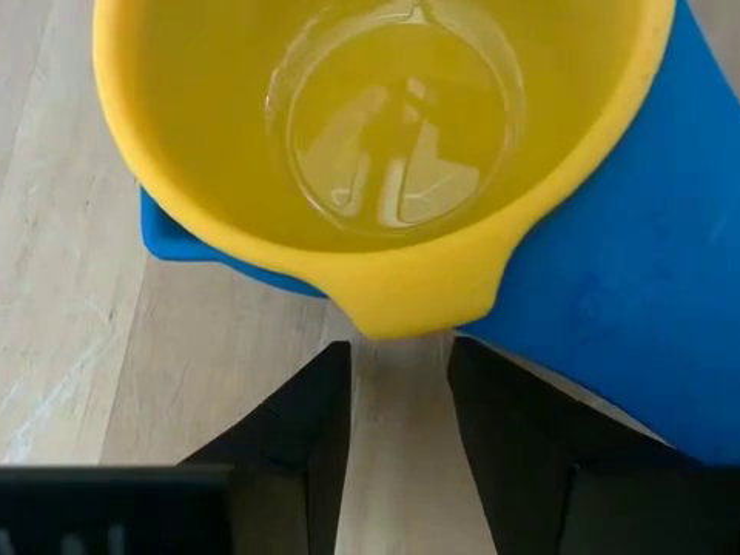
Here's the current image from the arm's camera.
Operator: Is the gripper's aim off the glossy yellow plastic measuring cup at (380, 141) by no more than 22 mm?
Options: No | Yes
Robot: No
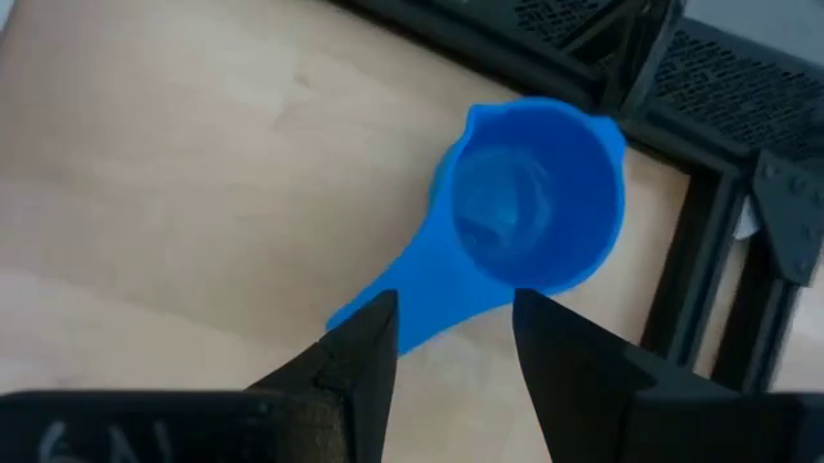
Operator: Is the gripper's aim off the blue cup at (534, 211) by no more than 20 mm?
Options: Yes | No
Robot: No
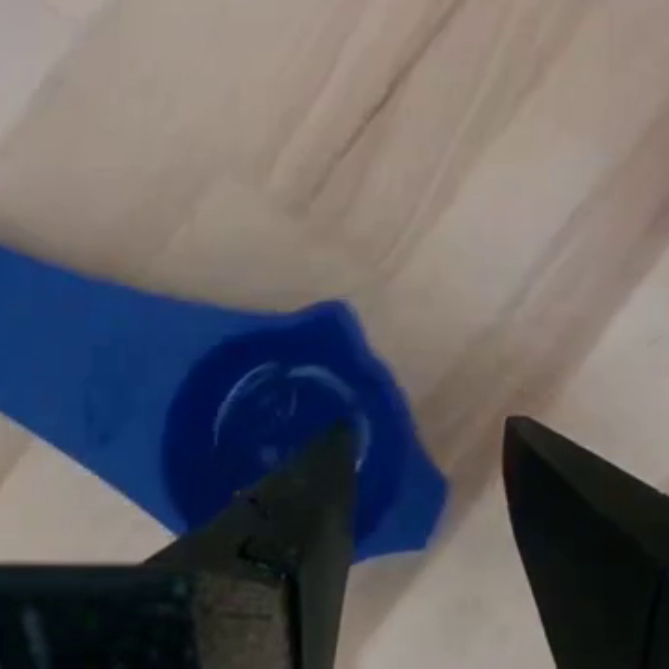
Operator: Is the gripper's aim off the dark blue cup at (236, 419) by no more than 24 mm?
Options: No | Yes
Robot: No
